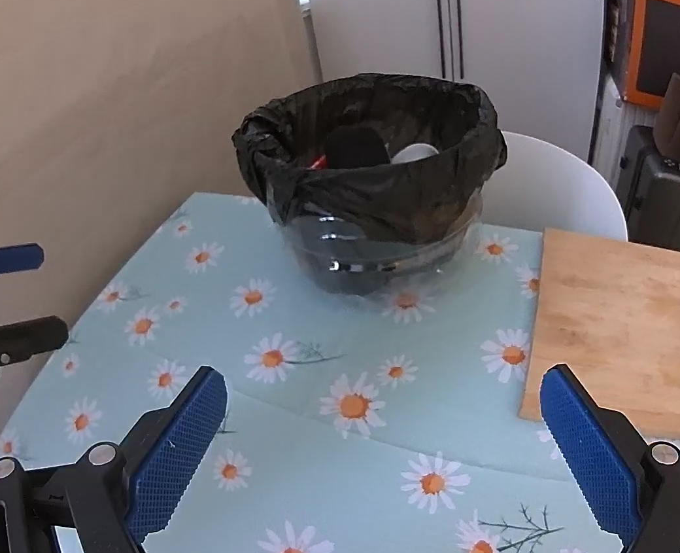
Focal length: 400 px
By my estimate, the spot at [677, 93] is 59.1 cm from the camera.
The estimated depth of the spot at [303, 491] from the camera is 30.9 cm.
The spot at [529, 129] appears at a camera distance of 120.6 cm.
From where the picture was taken, the spot at [418, 457] is about 31.2 cm away.
